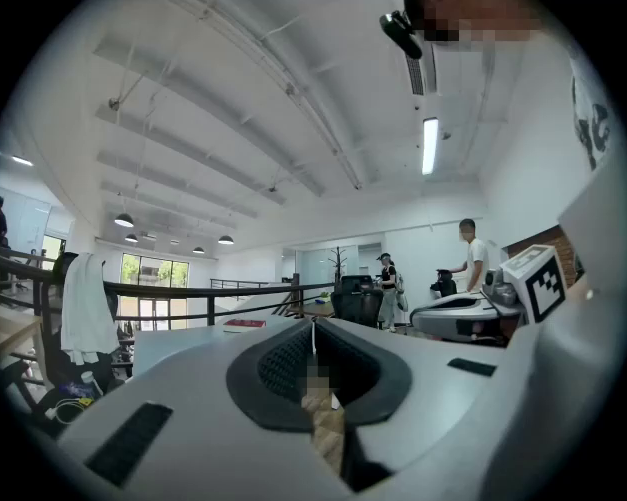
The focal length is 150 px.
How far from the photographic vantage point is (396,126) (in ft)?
6.619

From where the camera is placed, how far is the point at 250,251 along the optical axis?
5.710 metres

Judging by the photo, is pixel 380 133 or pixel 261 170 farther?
pixel 261 170

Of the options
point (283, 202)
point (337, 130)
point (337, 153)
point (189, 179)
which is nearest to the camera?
point (337, 130)

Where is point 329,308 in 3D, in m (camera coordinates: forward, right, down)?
(1.990, 0.218, 0.797)

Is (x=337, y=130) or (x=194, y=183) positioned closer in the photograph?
(x=337, y=130)

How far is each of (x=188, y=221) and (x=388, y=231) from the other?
7118 mm

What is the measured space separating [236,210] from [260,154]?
101.82 inches

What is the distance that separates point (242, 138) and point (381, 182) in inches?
137.70

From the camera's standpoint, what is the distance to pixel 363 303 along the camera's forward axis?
4.781ft

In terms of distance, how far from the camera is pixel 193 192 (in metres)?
3.620

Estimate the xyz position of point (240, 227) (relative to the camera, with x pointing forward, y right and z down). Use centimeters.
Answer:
(624.8, -322.2, -101.1)

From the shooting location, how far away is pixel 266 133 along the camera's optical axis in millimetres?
2375

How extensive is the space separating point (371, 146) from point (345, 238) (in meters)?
2.334

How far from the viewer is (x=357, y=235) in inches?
151.87

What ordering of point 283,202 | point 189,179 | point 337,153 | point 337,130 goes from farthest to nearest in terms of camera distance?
point 283,202 > point 189,179 > point 337,153 > point 337,130

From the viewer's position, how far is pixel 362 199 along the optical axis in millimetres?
3891

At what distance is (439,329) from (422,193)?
4.139 metres

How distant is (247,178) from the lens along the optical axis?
147.36 inches

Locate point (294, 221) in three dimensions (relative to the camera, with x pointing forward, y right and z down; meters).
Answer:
(4.935, -0.633, -0.967)

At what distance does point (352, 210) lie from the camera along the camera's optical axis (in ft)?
13.143

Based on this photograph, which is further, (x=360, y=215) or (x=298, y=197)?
(x=298, y=197)

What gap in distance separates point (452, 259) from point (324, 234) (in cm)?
328.3
